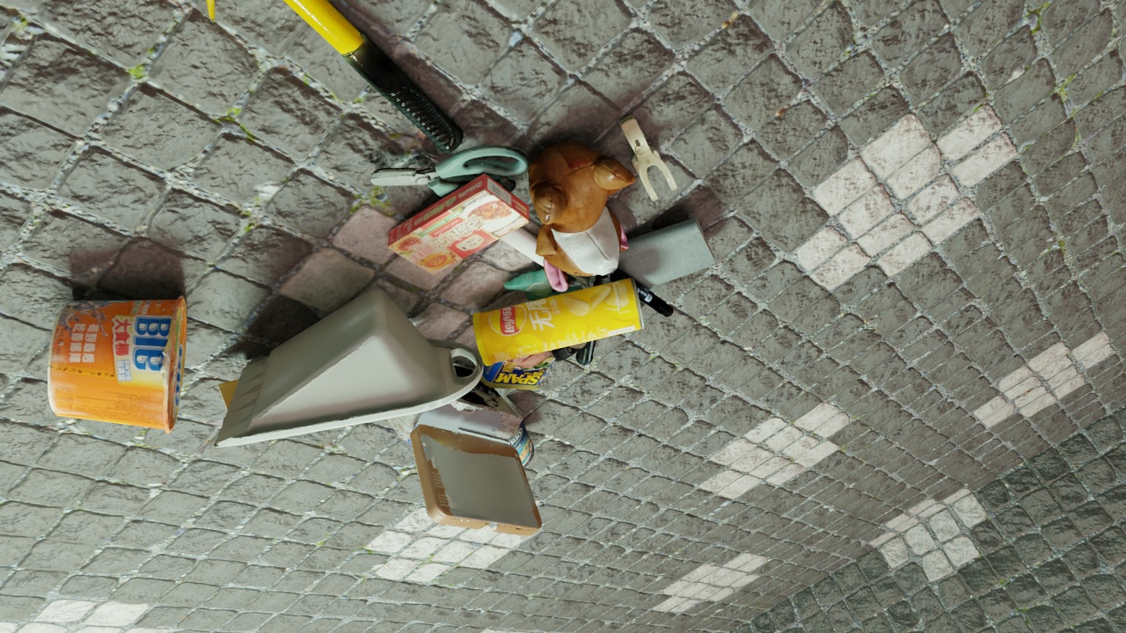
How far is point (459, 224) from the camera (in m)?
0.898
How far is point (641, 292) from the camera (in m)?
1.094
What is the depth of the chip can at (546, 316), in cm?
104.1
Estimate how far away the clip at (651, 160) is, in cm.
94.7
